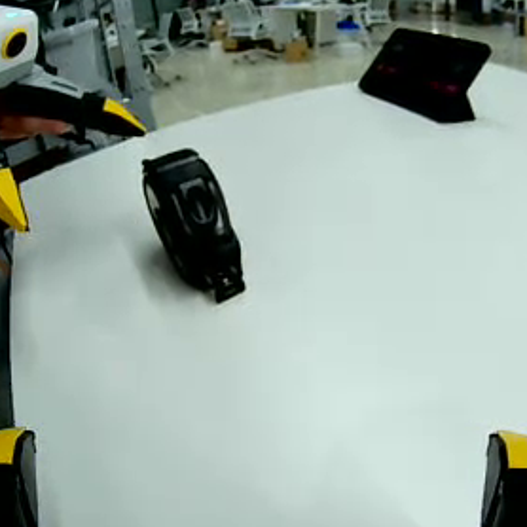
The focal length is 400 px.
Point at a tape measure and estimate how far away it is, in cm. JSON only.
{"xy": [196, 220], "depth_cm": 26.8}
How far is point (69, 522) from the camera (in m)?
0.145
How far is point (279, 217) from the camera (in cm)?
34.3
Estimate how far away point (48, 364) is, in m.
0.232
